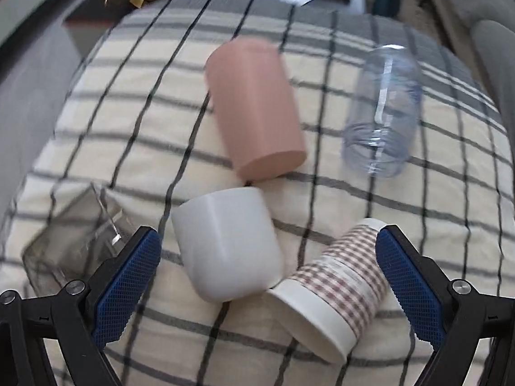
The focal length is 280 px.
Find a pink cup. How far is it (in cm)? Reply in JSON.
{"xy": [255, 111], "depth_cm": 20.0}
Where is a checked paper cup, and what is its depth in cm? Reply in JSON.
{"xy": [332, 287], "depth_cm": 14.0}
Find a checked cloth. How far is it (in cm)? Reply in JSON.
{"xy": [156, 130], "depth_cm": 24.9}
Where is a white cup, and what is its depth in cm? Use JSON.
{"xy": [229, 245], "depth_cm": 15.3}
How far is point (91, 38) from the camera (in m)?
0.506
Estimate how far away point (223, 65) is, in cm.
21.4
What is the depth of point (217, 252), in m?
0.152
